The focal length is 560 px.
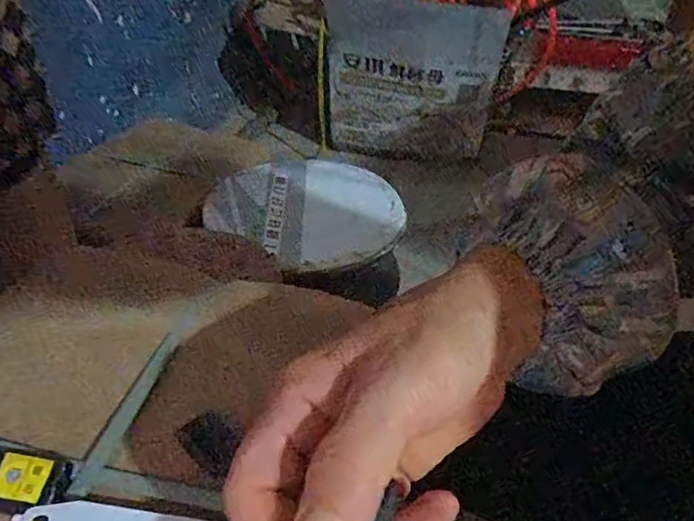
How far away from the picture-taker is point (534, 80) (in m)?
1.301

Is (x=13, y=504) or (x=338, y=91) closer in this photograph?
(x=13, y=504)

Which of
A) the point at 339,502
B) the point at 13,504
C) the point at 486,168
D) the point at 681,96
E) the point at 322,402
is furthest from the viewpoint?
the point at 486,168

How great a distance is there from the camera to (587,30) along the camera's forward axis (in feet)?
4.185

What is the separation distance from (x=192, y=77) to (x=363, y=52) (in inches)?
13.38

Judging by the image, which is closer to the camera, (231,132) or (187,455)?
(187,455)

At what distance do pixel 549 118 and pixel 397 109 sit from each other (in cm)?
40.8

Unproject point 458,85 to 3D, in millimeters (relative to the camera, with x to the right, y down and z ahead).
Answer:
(232, -363, 1154)

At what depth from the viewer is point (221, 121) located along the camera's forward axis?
1.287 metres

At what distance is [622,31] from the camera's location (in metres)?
1.298

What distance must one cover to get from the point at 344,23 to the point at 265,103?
0.272 meters

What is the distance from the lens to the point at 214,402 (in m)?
0.277

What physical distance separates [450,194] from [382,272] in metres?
0.725

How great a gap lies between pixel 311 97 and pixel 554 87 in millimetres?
581

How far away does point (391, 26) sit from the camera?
3.599ft

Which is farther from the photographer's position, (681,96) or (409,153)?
(409,153)

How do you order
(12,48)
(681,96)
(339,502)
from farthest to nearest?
(12,48)
(681,96)
(339,502)

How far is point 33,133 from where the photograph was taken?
0.581 m

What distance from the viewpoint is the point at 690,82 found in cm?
29.1

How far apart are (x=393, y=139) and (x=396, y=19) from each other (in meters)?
0.252

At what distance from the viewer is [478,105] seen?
120.2 cm

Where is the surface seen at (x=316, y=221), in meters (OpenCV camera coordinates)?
(-0.040, -0.051, 0.734)

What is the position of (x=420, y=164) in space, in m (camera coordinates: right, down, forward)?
(0.168, -0.221, 1.277)
